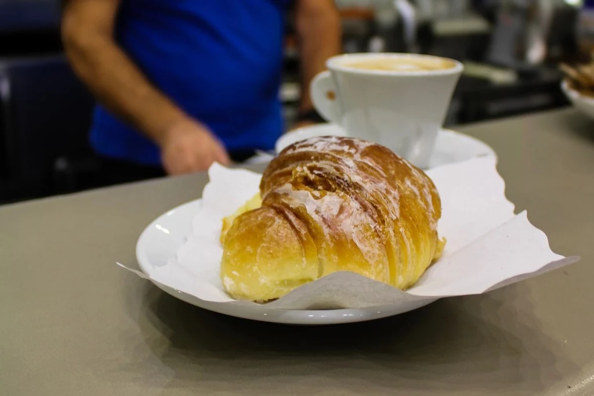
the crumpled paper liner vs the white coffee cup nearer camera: crumpled paper liner
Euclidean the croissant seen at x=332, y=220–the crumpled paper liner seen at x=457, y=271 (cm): 6.8
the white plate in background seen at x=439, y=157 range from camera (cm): 61.7
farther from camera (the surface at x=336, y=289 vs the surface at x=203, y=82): surface at x=203, y=82
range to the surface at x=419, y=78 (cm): 56.2
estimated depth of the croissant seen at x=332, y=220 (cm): 40.8
